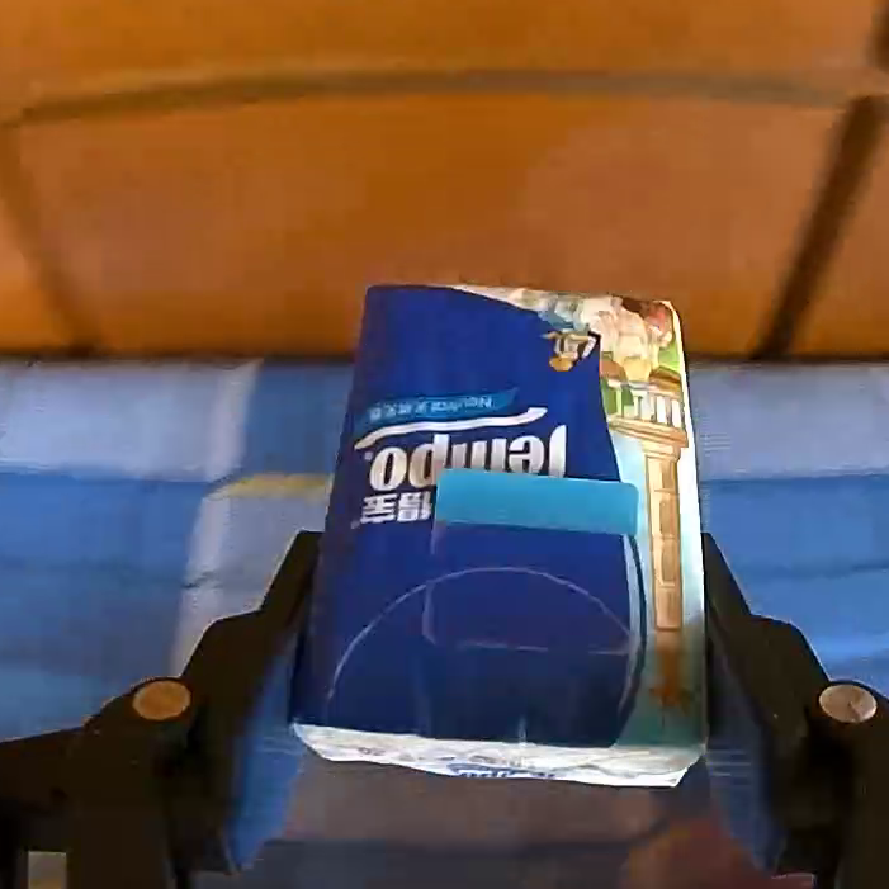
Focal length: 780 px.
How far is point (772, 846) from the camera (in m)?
0.065
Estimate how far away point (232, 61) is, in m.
0.274
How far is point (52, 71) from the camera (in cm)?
26.6
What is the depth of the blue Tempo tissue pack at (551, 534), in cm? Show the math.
Physical size ≈ 5.2 cm
Endpoints: (325, 521), (700, 544)
Apparent size = sqrt((700 - 325)^2 + (544 - 521)^2) = 376 px
Depth = focal length * physical size / apparent size = 780 * 5.2 / 376 = 10.8 cm
